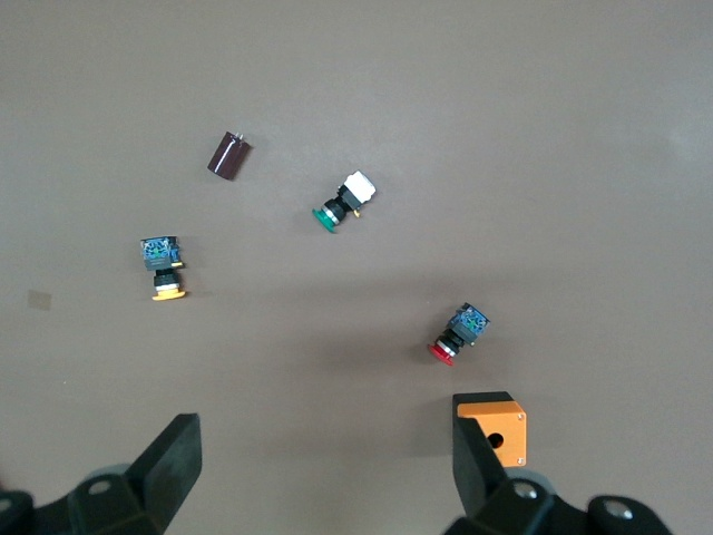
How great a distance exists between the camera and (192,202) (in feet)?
1.787

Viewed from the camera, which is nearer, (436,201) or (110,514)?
(110,514)

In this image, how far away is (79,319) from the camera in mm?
567

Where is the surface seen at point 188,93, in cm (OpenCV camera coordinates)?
(-20.9, -21.6, 52.5)

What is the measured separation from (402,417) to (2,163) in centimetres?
61.0

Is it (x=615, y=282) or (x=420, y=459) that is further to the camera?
(x=420, y=459)

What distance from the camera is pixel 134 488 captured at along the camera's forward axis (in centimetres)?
11.3

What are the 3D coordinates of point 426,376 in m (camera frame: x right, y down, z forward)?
(0.089, 0.143, 0.577)

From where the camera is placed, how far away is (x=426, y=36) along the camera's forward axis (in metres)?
0.515

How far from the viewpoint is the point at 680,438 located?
1.933 feet

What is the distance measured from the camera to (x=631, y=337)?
1.866ft

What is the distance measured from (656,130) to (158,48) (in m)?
0.621

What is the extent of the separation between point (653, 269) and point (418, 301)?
309 mm

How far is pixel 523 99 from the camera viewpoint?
0.526 metres

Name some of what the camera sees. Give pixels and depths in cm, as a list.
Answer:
- orange box [496,430]: 52.3 cm
- yellow button [164,268]: 52.7 cm

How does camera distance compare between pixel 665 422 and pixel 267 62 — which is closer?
pixel 267 62

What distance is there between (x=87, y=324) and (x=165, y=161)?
0.242 m

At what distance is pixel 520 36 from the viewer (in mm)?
515
